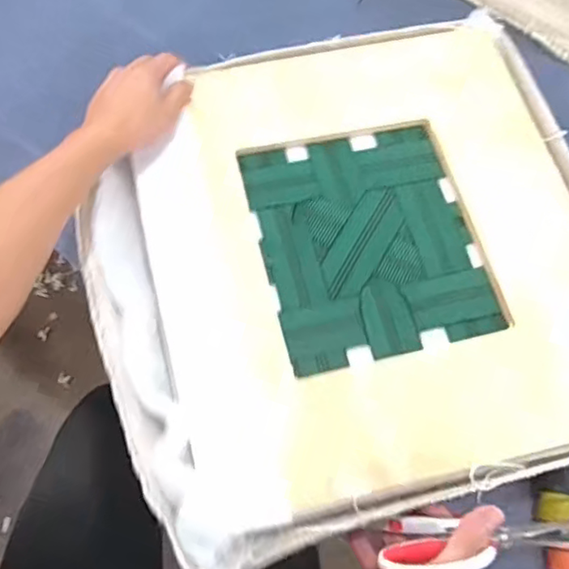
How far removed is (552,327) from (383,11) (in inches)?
18.38

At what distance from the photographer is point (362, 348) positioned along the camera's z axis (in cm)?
58.2

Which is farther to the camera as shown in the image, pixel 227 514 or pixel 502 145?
pixel 502 145

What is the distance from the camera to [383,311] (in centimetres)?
59.7

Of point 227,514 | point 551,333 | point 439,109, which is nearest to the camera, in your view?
point 227,514

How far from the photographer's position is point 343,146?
2.126 feet

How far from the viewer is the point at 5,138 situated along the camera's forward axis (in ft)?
2.19

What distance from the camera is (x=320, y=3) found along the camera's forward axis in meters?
0.81

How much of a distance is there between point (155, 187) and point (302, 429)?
26.1 centimetres

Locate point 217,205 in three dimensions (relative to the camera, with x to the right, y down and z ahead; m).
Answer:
(-0.070, -0.080, 0.589)

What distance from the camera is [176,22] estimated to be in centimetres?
76.5

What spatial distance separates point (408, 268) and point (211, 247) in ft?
0.62

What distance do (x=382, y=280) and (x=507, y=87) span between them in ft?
0.84

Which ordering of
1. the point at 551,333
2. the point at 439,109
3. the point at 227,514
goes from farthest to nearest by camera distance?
1. the point at 439,109
2. the point at 551,333
3. the point at 227,514

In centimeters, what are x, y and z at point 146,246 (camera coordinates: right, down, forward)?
(-13.4, -3.7, 55.3)

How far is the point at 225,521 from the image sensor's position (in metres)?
0.49

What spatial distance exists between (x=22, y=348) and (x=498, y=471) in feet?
3.40

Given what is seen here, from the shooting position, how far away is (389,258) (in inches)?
24.23

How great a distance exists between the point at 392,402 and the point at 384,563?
0.14m

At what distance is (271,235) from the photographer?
23.51 inches

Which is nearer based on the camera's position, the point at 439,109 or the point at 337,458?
the point at 337,458

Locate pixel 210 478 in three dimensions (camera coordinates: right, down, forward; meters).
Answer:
(-0.065, 0.155, 0.501)

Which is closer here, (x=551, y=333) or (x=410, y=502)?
(x=410, y=502)
